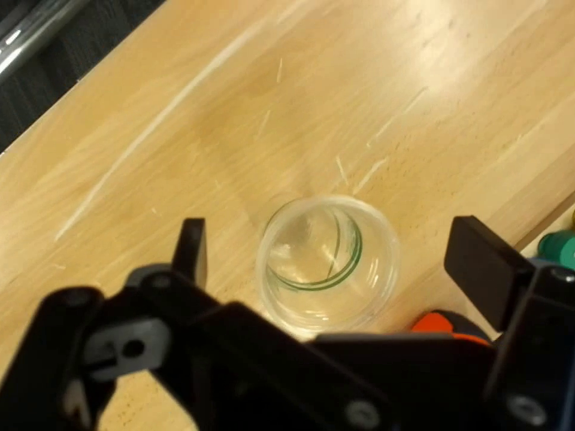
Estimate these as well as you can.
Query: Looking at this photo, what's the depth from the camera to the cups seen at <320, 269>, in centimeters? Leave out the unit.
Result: 38
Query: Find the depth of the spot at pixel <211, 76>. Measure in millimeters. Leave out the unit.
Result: 335
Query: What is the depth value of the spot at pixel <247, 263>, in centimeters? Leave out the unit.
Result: 37
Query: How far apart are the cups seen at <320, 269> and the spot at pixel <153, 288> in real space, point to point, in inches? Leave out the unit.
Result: 11
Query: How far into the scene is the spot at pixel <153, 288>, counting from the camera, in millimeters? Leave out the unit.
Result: 108
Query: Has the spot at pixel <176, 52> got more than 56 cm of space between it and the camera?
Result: no
